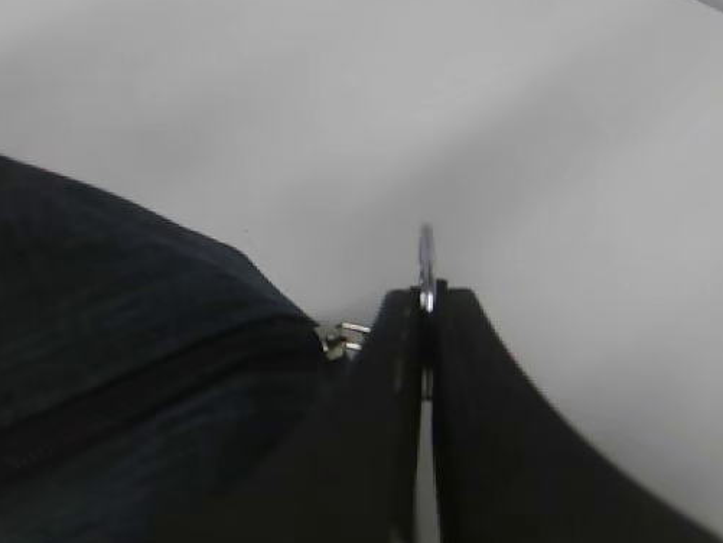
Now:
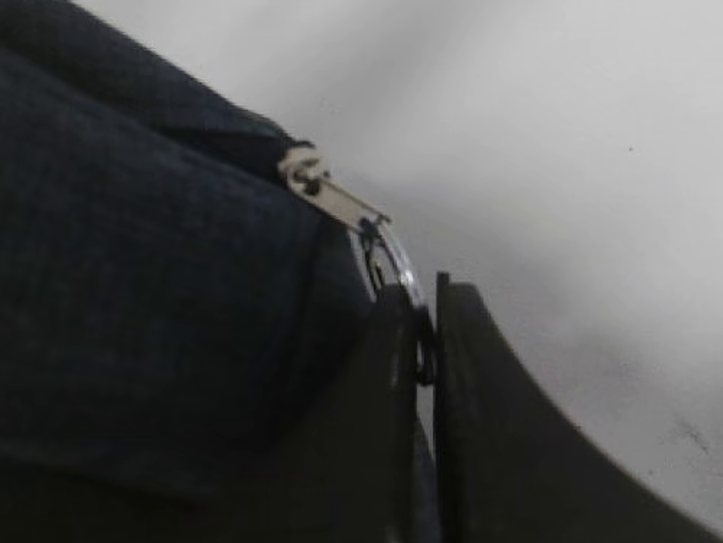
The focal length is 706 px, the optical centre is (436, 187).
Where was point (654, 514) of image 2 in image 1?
on the gripper
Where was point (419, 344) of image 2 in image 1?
on the gripper
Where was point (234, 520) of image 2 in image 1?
on the gripper
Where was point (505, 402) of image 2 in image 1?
on the gripper
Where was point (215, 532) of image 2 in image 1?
on the gripper
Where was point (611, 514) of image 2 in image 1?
on the gripper
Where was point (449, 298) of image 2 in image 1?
on the gripper
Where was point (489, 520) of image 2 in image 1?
on the gripper
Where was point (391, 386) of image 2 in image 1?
on the gripper
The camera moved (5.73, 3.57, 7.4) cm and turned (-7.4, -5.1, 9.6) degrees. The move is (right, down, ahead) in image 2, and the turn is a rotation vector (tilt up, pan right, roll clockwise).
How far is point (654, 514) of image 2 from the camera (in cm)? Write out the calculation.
Same point in image 1: it moves with the camera, so can't triangulate
Depth: about 6.1 cm
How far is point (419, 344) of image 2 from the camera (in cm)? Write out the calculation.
Same point in image 1: it moves with the camera, so can't triangulate
Depth: about 10.3 cm
